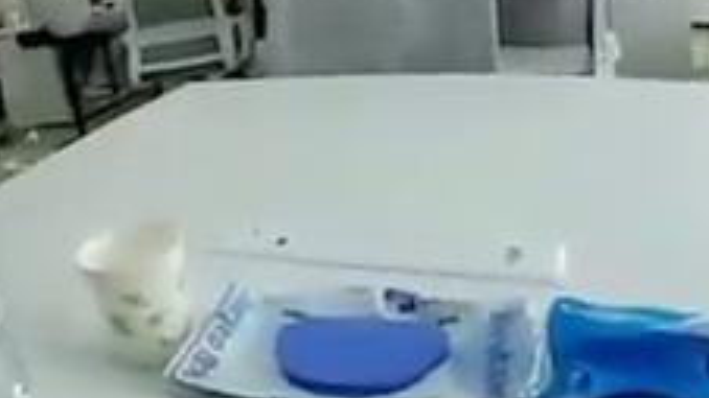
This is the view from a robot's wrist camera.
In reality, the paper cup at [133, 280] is 62 millimeters wide.
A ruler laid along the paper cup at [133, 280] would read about 98 millimeters.
